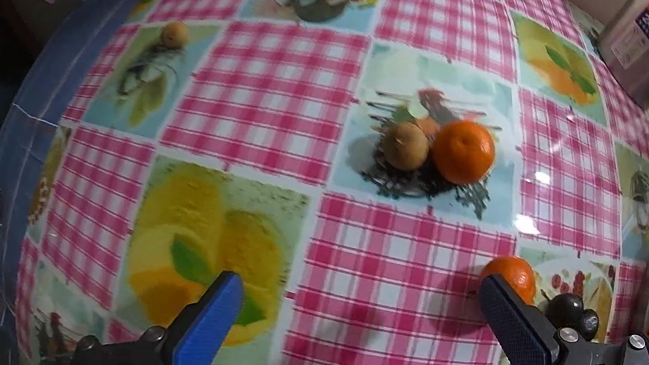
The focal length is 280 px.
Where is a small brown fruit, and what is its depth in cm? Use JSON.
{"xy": [404, 141], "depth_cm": 14.7}
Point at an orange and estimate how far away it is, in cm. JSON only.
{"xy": [463, 151], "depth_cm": 14.0}
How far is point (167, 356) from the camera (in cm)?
5.4
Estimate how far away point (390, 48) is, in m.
0.192
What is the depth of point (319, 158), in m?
0.164
